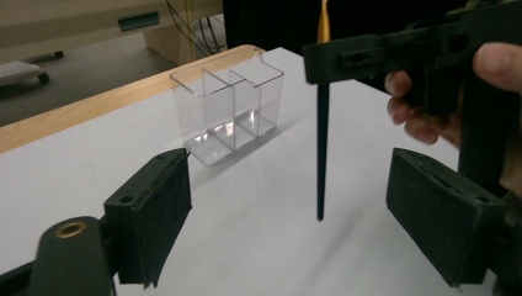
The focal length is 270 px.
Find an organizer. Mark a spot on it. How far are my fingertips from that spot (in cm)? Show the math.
Where the fingertips would meet: pixel (284, 165), depth ≈ 11.4 cm
Organizer: pixel (227, 99), depth ≈ 28.6 cm
Ahead = object depth - fingertip depth = 28.6 - 11.4 = 17.2 cm
Right of the fingertips ≈ -4.6 cm
Down from the fingertips ≈ -6.0 cm
Total distance = sqrt(ahead^2 + right^2 + down^2) = sqrt(17.2^2 + (-4.6)^2 + (-6.0)^2) = 18.8 cm
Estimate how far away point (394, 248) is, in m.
0.263
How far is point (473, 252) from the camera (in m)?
0.064
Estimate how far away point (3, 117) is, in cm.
128.7
